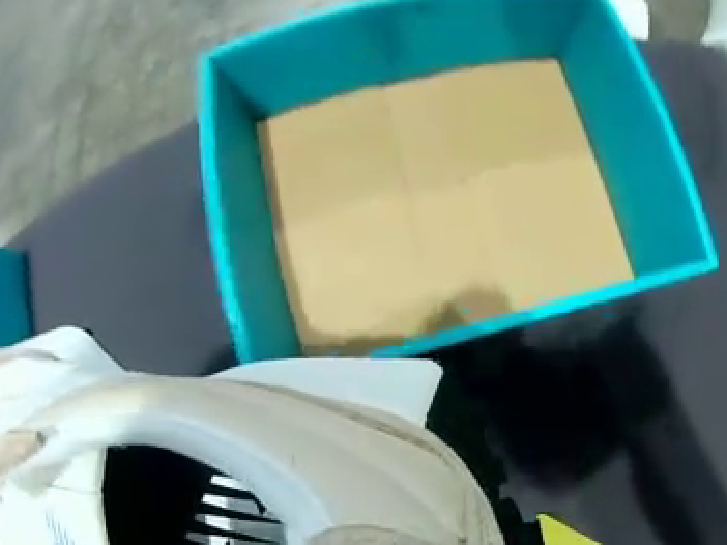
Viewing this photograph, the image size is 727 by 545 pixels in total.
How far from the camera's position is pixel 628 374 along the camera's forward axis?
385 millimetres

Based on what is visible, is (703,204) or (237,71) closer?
(237,71)

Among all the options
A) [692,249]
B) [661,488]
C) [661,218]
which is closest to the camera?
[692,249]

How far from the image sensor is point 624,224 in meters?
0.394

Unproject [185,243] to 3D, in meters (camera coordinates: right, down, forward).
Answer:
(-0.206, -0.040, 0.471)

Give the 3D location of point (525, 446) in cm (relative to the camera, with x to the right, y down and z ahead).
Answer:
(15.7, 17.3, 38.7)

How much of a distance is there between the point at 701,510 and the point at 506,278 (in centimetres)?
37.4

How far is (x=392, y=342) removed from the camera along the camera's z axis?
417mm

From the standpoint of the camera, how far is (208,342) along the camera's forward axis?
448 mm

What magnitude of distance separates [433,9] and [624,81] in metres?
0.188

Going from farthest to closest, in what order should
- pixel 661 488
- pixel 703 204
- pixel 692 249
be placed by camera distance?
pixel 703 204 > pixel 661 488 > pixel 692 249

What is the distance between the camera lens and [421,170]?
1.454 feet

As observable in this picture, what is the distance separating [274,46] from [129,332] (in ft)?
1.108

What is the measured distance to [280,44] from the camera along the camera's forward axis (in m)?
0.359

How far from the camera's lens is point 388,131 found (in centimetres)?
45.5

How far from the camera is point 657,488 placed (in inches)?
14.01

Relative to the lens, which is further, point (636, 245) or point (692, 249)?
point (636, 245)

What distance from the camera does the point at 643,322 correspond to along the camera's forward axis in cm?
39.2

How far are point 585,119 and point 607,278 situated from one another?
0.187 meters

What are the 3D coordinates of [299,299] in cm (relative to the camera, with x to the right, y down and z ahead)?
(-6.5, 2.5, 43.5)

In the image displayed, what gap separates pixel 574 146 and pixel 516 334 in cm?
22.2

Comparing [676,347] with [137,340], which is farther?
[137,340]

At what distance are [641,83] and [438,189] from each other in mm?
223
